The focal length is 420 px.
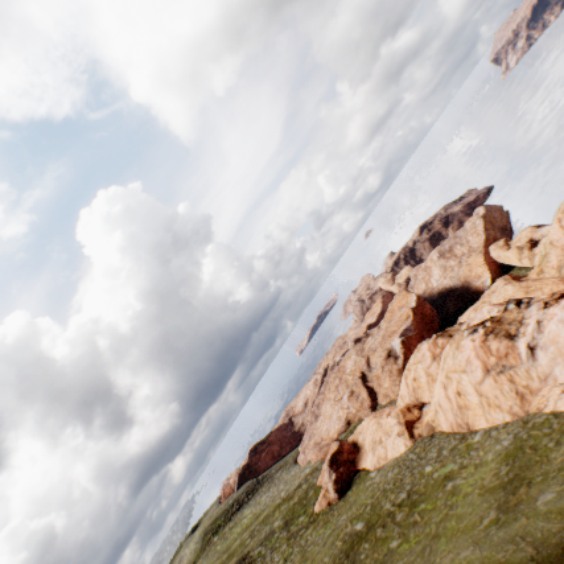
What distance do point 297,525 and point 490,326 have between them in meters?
31.5

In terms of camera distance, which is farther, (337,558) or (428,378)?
(428,378)

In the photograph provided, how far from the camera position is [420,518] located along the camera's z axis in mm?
29712

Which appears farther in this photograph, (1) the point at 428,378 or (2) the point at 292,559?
(1) the point at 428,378

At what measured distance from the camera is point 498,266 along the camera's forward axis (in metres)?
79.3

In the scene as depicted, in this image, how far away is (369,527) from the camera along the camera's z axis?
33615mm

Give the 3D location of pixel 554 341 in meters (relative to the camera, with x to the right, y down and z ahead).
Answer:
(18.41, 4.01, 30.60)

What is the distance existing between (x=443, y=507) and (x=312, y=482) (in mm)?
34264

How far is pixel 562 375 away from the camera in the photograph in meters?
29.9

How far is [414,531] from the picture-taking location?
28884 mm

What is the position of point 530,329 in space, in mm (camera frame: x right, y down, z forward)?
(17828, 3397, 32326)

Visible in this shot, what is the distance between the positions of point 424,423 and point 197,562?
52.6m

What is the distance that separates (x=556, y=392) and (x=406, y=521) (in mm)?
13269

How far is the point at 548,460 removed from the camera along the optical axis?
2386 cm

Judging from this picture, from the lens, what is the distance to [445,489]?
30777 mm

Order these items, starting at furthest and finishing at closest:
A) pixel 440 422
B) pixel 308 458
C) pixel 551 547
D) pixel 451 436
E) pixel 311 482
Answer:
pixel 308 458 → pixel 311 482 → pixel 440 422 → pixel 451 436 → pixel 551 547

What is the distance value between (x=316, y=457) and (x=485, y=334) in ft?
142

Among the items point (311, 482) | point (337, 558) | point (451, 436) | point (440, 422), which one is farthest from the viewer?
point (311, 482)

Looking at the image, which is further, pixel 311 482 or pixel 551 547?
pixel 311 482

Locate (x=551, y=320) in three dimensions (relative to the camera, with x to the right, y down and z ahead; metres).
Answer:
(18.44, 2.60, 30.89)

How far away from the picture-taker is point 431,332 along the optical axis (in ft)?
259

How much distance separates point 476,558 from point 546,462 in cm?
764

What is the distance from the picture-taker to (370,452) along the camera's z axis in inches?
1951
